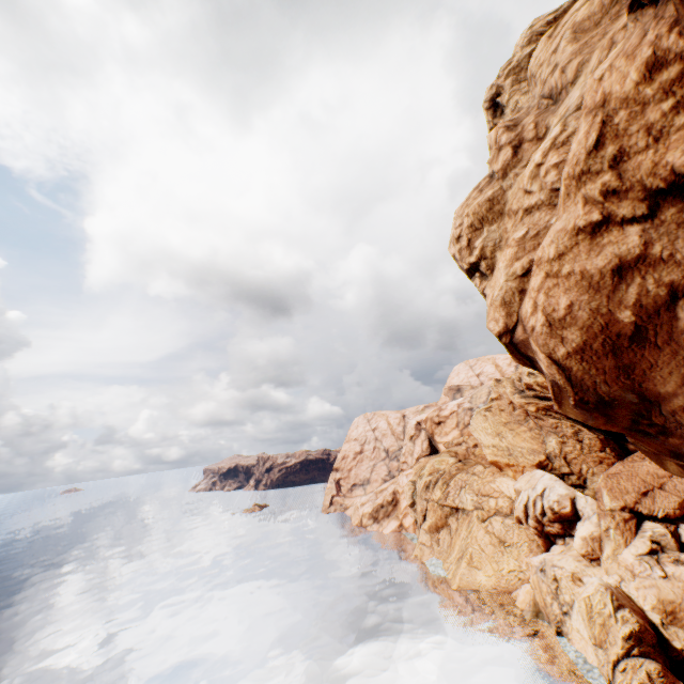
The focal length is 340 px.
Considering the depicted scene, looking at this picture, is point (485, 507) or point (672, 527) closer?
point (672, 527)

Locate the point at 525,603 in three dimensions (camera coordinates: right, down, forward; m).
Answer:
(21.77, 31.04, 40.62)

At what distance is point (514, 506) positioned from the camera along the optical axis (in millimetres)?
53500

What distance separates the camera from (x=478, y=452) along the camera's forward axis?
226 feet

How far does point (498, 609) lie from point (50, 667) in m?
53.5

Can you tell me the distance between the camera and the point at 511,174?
34.1ft

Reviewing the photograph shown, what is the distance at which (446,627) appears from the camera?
38.6 m

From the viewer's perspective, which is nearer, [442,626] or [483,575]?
[442,626]

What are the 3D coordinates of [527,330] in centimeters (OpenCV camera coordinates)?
(433, -26, 799)

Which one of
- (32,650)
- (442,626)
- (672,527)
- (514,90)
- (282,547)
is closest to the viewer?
(514,90)

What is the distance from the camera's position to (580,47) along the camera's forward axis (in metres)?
9.08

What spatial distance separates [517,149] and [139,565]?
315 feet

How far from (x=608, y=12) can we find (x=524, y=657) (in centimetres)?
4645

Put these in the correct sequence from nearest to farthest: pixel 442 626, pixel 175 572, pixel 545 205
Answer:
pixel 545 205, pixel 442 626, pixel 175 572

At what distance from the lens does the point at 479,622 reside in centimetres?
3881

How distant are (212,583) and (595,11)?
77205 millimetres

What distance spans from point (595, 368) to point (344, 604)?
53.4 meters

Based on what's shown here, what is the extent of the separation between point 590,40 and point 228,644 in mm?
57532

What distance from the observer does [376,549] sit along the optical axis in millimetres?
65375

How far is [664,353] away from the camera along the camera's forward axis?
19.3 feet

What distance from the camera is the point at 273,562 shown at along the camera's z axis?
6538 centimetres

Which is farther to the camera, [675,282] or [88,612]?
[88,612]

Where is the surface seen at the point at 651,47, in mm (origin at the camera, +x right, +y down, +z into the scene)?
(4979, -4739, 5504)
